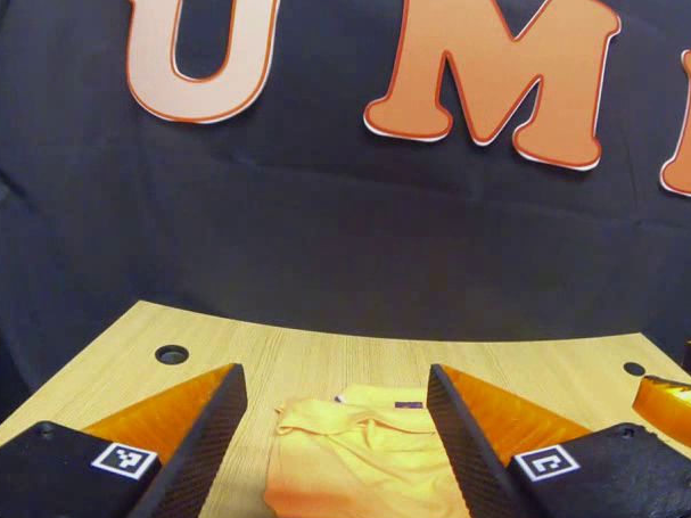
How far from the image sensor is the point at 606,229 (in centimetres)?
50.6

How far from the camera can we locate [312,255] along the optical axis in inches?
23.00

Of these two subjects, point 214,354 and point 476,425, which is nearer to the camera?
point 476,425

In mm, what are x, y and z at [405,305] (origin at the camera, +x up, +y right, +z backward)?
(-92, 103, -614)

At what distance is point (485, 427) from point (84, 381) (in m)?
0.563

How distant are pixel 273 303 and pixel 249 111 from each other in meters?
0.371

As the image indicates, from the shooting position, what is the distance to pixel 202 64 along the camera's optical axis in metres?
0.437

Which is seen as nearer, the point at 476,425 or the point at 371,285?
the point at 476,425

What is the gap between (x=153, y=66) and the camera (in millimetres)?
440

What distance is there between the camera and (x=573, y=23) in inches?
13.28

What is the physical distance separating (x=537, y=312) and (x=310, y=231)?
0.448 m

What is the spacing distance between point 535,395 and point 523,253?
27.1 centimetres

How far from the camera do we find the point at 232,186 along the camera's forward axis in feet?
1.761

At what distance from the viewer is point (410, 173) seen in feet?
1.629

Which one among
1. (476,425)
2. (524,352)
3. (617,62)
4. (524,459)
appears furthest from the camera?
(524,352)

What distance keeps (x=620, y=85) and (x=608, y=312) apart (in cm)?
48.8

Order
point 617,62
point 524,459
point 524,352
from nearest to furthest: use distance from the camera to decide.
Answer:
point 524,459 < point 617,62 < point 524,352

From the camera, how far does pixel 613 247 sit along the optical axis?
1.716ft

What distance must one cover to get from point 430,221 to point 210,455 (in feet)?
1.587

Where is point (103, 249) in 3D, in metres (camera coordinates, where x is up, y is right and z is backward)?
(0.005, -0.461, -0.586)

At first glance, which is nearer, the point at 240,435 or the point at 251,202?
the point at 240,435

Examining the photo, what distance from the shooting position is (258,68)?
437 mm

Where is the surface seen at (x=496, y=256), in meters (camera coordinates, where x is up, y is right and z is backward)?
(-0.001, 0.243, -0.552)
